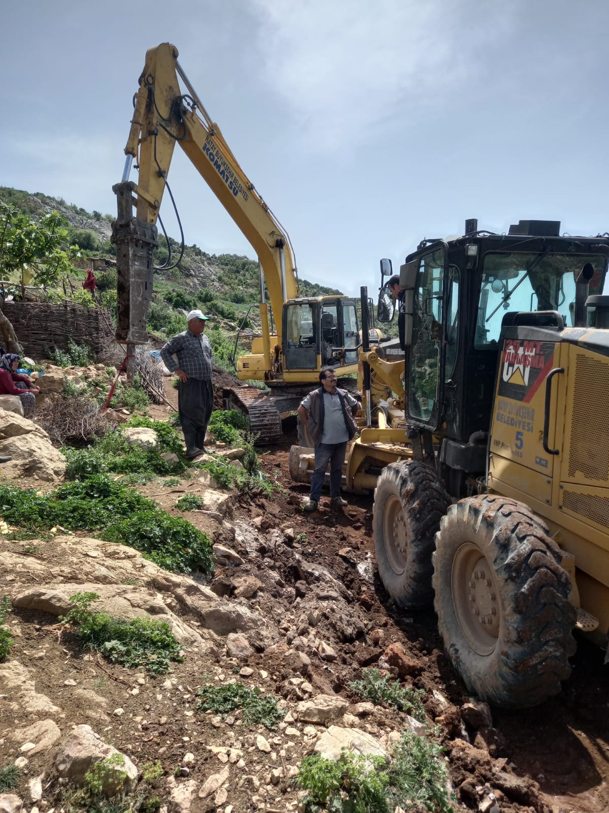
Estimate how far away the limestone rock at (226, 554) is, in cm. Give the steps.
Edge pixels: (212, 549), (243, 563)
Actual size ≈ 28.5 cm
Apparent size = √((243 - 212)² + (563 - 549)²) = 34 px
Focal length ≈ 560 px
Distance from the camera = focal length × actual size / apparent size = 560 × 28.5 / 34 = 469.4 cm
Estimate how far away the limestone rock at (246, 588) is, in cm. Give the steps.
Edge pixels: (232, 583), (262, 583)
Actual size ≈ 22.7 cm
Apparent size = 262 - 232 = 30 px
Distance from the camera = focal length × actual size / apparent size = 560 × 22.7 / 30 = 423.7 cm
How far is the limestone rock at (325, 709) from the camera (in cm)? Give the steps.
Edge pixels: (296, 708), (348, 708)
Actual size ≈ 26.0 cm
Apparent size = 348 - 296 = 52 px
Distance from the camera = focal length × actual size / apparent size = 560 × 26.0 / 52 = 280.0 cm
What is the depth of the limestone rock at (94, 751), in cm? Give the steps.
Edge pixels: (65, 738), (131, 790)
Actual size ≈ 32.9 cm
Apparent size = √((131 - 65)² + (790 - 738)²) = 84 px
Distance from the camera = focal length × actual size / apparent size = 560 × 32.9 / 84 = 219.3 cm
